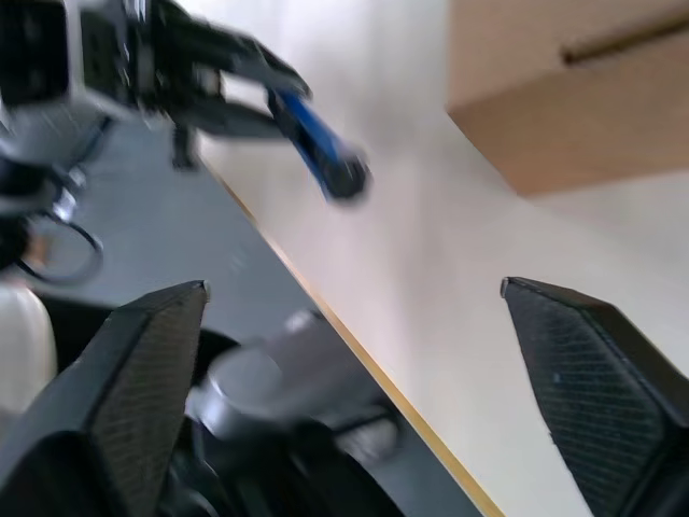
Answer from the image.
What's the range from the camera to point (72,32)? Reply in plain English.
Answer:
I'd say 175 millimeters.
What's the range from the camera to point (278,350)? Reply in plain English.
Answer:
I'd say 419 millimeters.
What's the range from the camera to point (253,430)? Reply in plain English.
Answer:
I'd say 373 millimeters.
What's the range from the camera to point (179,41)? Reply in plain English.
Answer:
I'd say 180 millimeters.
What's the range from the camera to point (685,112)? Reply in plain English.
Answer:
I'd say 98 millimeters.
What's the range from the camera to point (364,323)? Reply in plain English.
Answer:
I'd say 181 millimeters.
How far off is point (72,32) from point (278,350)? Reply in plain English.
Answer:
I'd say 311 millimeters.
